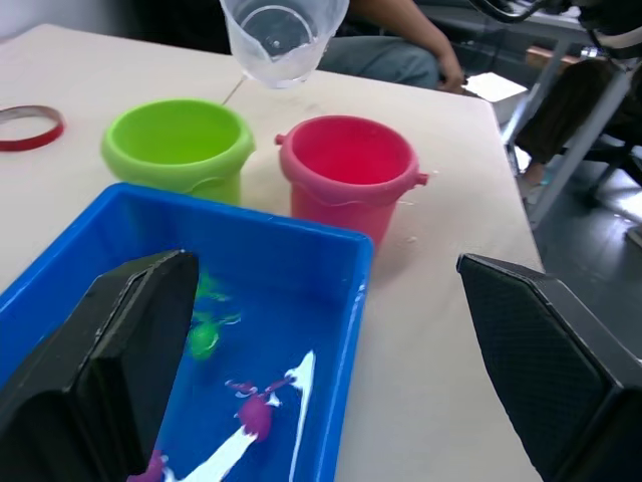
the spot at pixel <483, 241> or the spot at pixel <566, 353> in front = spot at pixel <566, 353>
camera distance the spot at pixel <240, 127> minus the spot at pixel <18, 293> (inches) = 5
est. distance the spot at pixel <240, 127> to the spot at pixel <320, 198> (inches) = 4
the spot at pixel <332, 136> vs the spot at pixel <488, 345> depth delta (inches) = 11
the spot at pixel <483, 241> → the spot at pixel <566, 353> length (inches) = 15
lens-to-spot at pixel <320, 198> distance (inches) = 12
